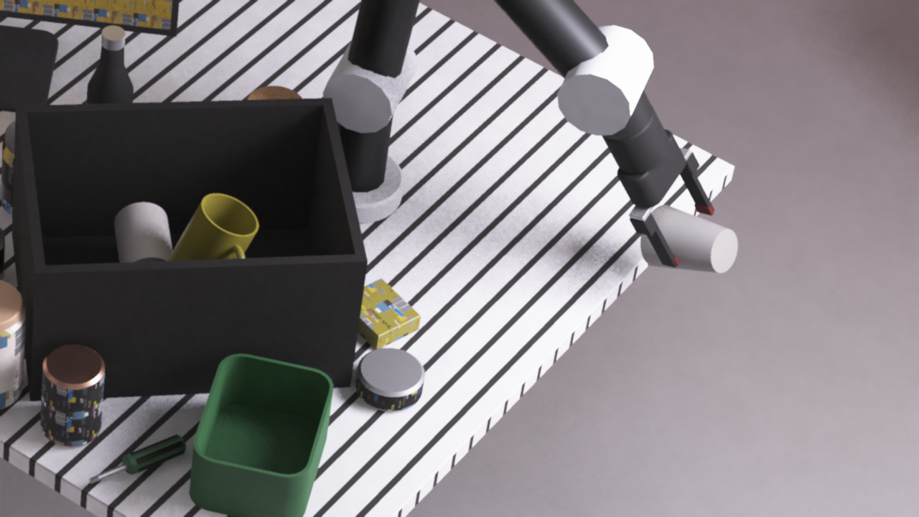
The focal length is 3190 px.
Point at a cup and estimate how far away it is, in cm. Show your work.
Location: (691, 242)
Edges: (679, 269), (699, 217)
Size in the image = sqrt((699 - 679)**2 + (269 - 217)**2) = 56 px
Physical size ~ 7.1 cm
Distance = focal length * physical size / size in the image = 3190 * 7.1 / 56 = 404.4 cm
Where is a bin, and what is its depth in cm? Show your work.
Location: (260, 438)
Edges: (198, 426), (322, 452)
Size in the image = sqrt((322 - 198)**2 + (452 - 426)**2) = 127 px
Physical size ~ 15.3 cm
Distance = focal length * physical size / size in the image = 3190 * 15.3 / 127 = 384.3 cm
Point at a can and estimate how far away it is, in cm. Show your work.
Location: (390, 379)
Edges: (356, 374), (423, 384)
Size in the image = sqrt((423 - 356)**2 + (384 - 374)**2) = 68 px
Physical size ~ 8.4 cm
Distance = focal length * physical size / size in the image = 3190 * 8.4 / 68 = 394.1 cm
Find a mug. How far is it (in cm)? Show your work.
Location: (217, 230)
Edges: (189, 222), (243, 253)
Size in the image = sqrt((243 - 189)**2 + (253 - 222)**2) = 62 px
Physical size ~ 7.9 cm
Distance = focal length * physical size / size in the image = 3190 * 7.9 / 62 = 406.5 cm
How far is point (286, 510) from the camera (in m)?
3.804
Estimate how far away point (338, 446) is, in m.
3.928
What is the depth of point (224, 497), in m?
3.806
